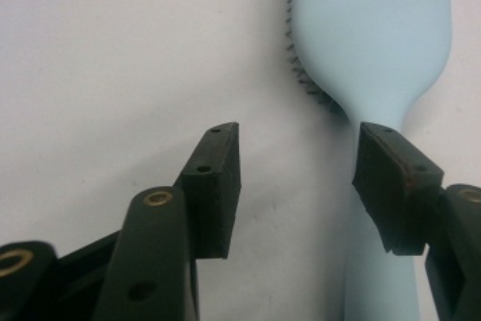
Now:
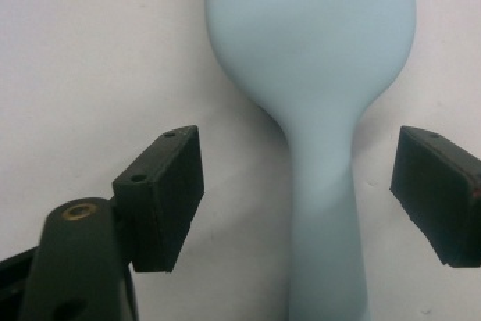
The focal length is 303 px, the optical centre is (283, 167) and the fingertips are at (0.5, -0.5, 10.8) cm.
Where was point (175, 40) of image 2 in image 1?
[246, 41]
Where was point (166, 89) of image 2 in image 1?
[237, 80]
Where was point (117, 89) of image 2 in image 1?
[196, 78]
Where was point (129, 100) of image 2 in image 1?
[206, 87]
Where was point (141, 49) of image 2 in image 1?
[217, 46]
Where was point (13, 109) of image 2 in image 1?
[106, 87]
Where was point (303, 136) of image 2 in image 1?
[365, 120]
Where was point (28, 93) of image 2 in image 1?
[120, 75]
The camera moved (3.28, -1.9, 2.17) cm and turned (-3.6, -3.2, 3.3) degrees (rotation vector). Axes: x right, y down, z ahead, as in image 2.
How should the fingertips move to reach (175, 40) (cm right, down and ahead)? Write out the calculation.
Same point in image 1: (246, 41)
Lens distortion: small
With the camera's turn undone = (246, 41) rotated by (3.6, 3.2, -3.3) degrees = (254, 21)
Parallax in x = 254 - 175 = 79 px
Pixels from centre = 254 - 283 = -29 px
Depth = (focal length * move right - pixels from centre * move ahead) / parallax = (303 * 3.28 - (-29) * 2.17) / 79 = (993.84 - (-62.93)) / 79 = 1056.77 / 79 = 13.4 cm
Right of the camera = (x - centre x) * depth / focal length = (175 - 283) * 13.4 / 303 = -4.8 cm
Down from the camera = (y - centre y) * depth / focal length = (40 - 167) * 13.4 / 303 = -5.6 cm
Offset = (right, down, depth) - fingertips = (-4.8, -5.6, 13.4) - (0.5, -0.5, 10.8) = (-5.3, -5.1, 2.6) cm
Is that point where the fingertips would close? no
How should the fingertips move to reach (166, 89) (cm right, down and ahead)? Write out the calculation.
Same point in image 1: (237, 80)
Lens distortion: small
With the camera's turn undone = (237, 80) rotated by (3.6, 3.2, -3.3) degrees = (248, 62)
Parallax in x = 248 - 166 = 82 px
Pixels from centre = 248 - 283 = -35 px
Depth = (focal length * move right - pixels from centre * move ahead) / parallax = (303 * 3.28 - (-35) * 2.17) / 82 = (993.84 - (-75.95)) / 82 = 1069.79 / 82 = 13.0 cm
Right of the camera = (x - centre x) * depth / focal length = (166 - 283) * 13.0 / 303 = -5.0 cm
Down from the camera = (y - centre y) * depth / focal length = (89 - 167) * 13.0 / 303 = -3.3 cm
Offset = (right, down, depth) - fingertips = (-5.0, -3.3, 13.0) - (0.5, -0.5, 10.8) = (-5.5, -2.8, 2.2) cm
Is that point where the fingertips would close? no
